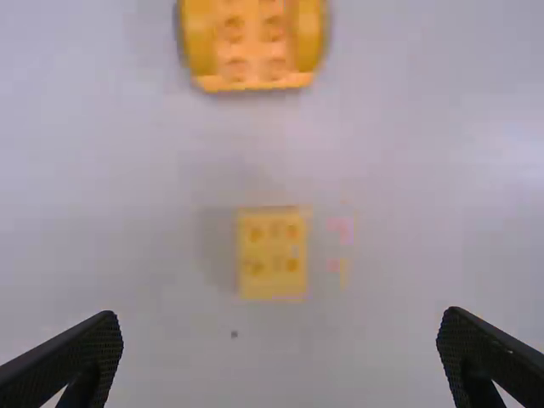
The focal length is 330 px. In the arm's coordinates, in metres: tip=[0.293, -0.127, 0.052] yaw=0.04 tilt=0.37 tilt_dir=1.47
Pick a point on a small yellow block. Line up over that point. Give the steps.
Small yellow block: pixel (273, 233)
Spot straight below the gripper: (273, 265)
Offset right in the picture ≈ 0.000 m
Offset up in the picture ≈ 0.016 m
Picture right, in the arm's axes = (cos(yaw), sin(yaw)) = (cos(0.04), sin(0.04)) = (0.999, 0.040)
Picture up, in the arm's axes = (-sin(yaw), cos(yaw)) = (-0.040, 0.999)
Move = offset right × picture right + offset up × picture up = 0.000 × (0.999, 0.040) + 0.016 × (-0.040, 0.999) = (-0.001, 0.016) m
Goal = tip + move = (0.293, -0.127) + (-0.001, 0.016) = (0.292, -0.111) m
Length of the move = √((-0.001)² + 0.016²) = 0.016 m
Already lined up (within 0.02 m)? 0.016 < 0.02, so yes
